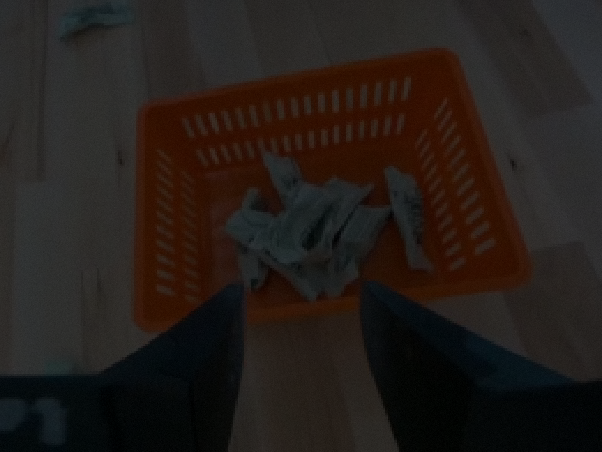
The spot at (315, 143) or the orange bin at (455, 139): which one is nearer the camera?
the orange bin at (455, 139)
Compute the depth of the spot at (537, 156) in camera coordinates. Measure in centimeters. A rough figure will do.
roughly 23 centimeters
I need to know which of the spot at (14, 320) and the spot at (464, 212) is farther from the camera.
the spot at (14, 320)
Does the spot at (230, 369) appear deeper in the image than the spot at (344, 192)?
no
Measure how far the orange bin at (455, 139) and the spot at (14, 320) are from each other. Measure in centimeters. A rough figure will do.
roughly 25 centimeters
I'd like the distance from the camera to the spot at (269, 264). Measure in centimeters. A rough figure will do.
roughly 20 centimeters
